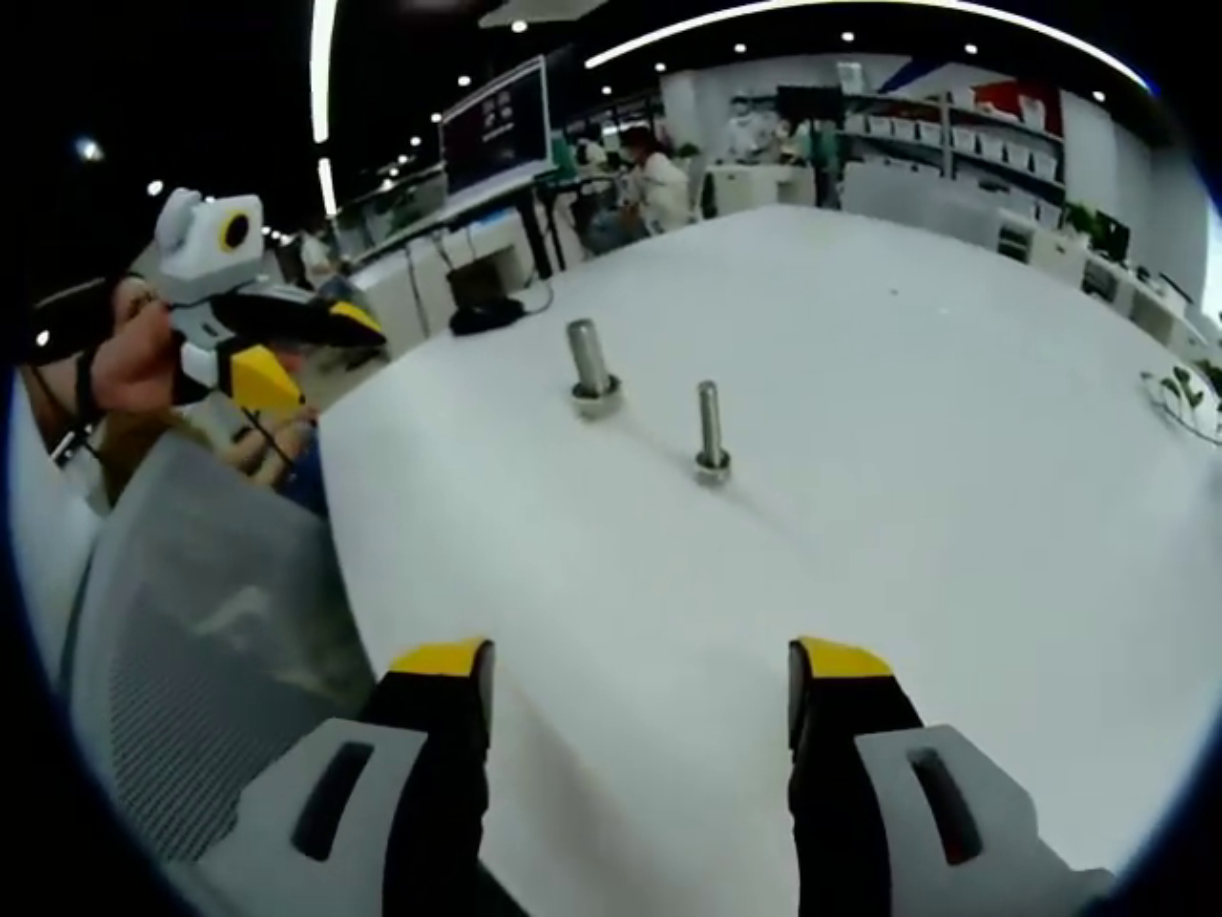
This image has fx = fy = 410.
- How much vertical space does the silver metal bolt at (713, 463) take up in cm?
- About 5.8 centimeters
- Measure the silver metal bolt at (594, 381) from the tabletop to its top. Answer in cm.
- About 6.7 centimeters
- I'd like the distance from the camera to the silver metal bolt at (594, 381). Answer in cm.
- About 27.4 centimeters
